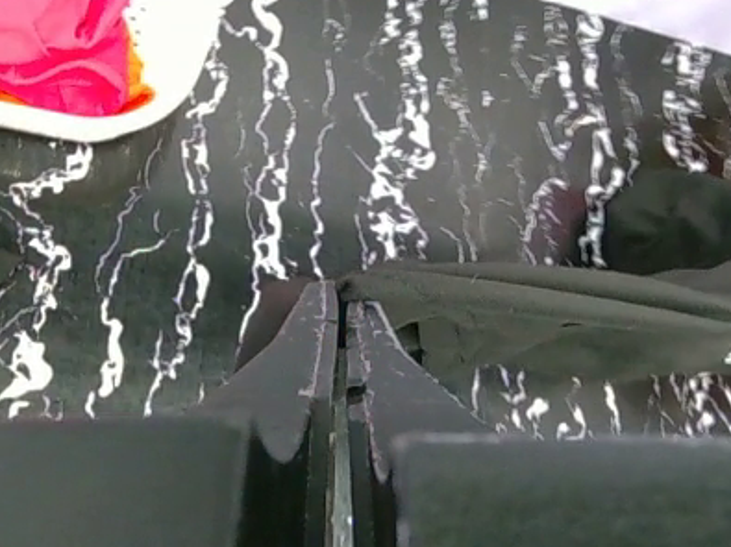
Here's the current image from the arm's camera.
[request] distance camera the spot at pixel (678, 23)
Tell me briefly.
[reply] Somewhere near 77 cm.
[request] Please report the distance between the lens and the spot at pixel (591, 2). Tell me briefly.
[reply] Close to 74 cm.
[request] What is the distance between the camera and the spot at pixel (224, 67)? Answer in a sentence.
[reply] It's 58 cm away.
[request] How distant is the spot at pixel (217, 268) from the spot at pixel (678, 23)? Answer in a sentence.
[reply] They're about 58 cm apart.
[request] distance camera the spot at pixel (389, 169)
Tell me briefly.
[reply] Close to 62 cm.
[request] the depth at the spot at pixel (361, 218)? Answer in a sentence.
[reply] I'd say 60 cm.
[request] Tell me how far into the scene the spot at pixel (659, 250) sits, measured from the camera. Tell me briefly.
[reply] Approximately 67 cm.
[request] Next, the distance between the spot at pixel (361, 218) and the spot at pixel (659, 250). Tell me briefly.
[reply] Best guess: 28 cm.
